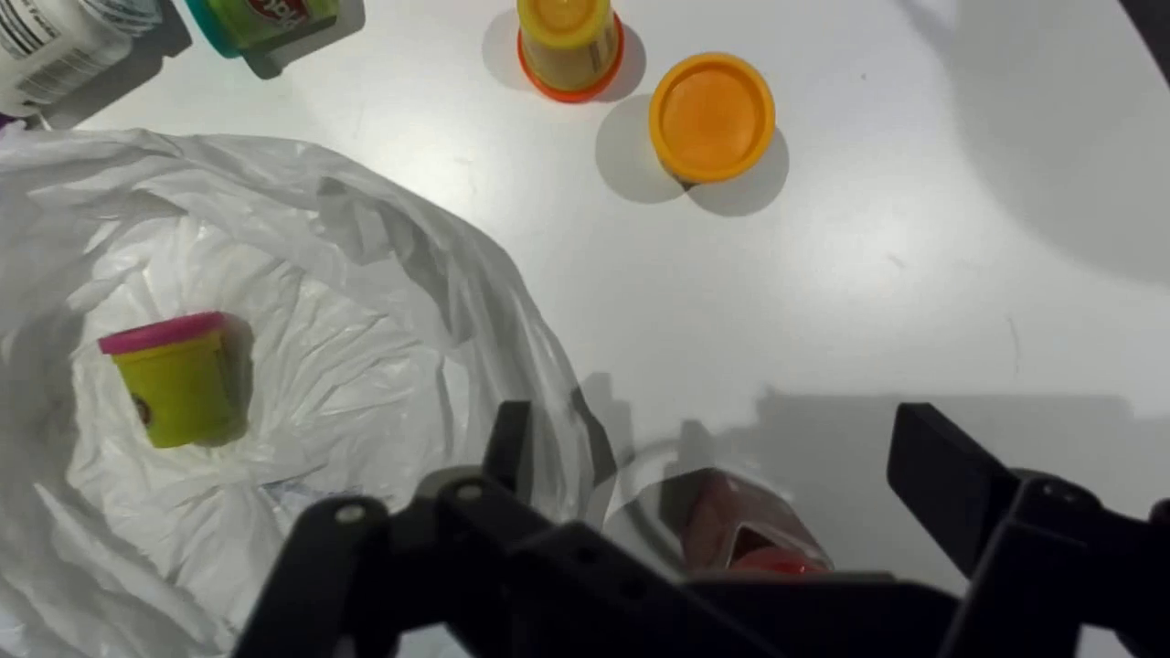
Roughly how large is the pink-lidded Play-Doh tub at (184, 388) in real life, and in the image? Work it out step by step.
Real size ≈ 5.7 cm
Edges: (160, 322), (192, 443)
Size in the image = √((192 − 160)² + (443 − 322)²) = 125 px
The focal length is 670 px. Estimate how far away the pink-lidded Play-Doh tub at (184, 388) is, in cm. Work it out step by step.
Distance = focal length × real size / size in the image = 670 × 5.7 / 125 = 30.6 cm
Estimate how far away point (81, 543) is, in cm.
33.0
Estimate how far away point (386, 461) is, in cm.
33.8
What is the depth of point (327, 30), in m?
0.330
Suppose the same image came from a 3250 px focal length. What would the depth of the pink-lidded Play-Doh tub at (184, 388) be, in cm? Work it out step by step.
Distance = focal length × real size / size in the image = 3250 × 5.7 / 125 = 148.2 cm
